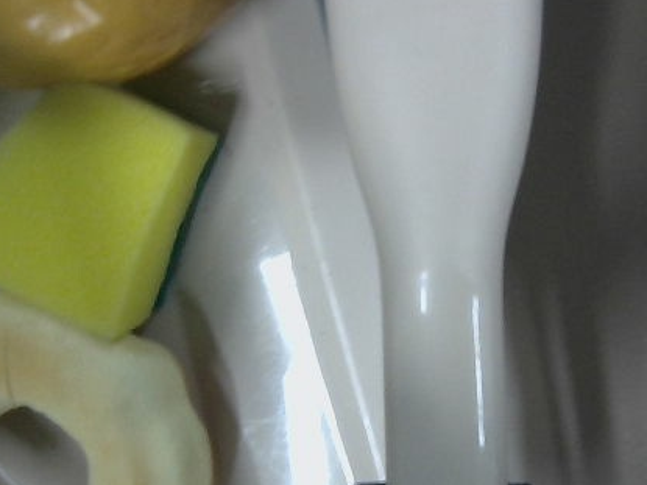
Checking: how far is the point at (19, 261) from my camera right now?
20.7 cm

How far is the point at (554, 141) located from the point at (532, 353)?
6.1 cm

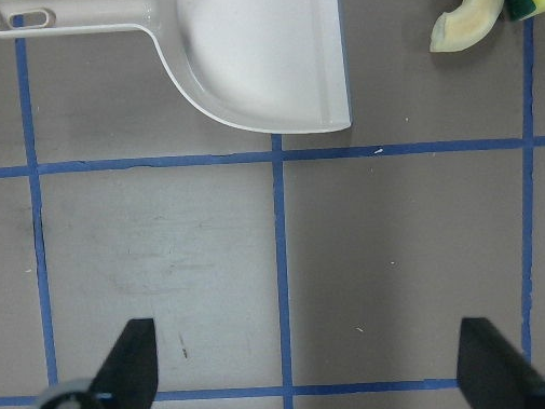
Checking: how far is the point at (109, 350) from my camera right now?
51.2 cm

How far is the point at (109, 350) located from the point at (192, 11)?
34.3 cm

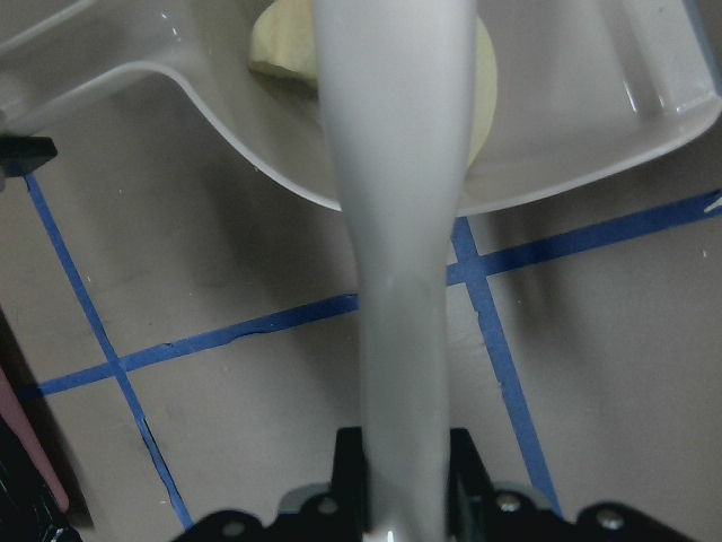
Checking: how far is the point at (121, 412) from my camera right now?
34.7 cm

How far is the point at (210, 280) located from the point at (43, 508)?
22.6 cm

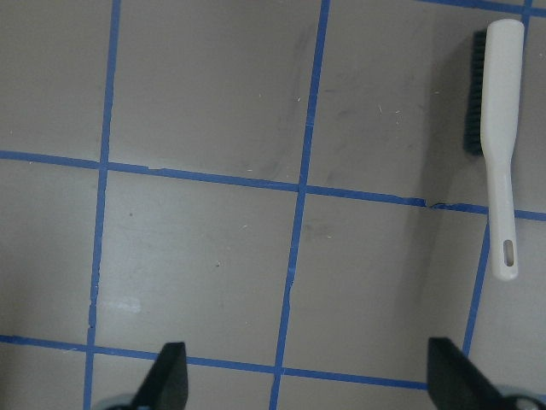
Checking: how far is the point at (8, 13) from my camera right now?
46.1 cm

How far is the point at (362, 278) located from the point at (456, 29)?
31.9 cm

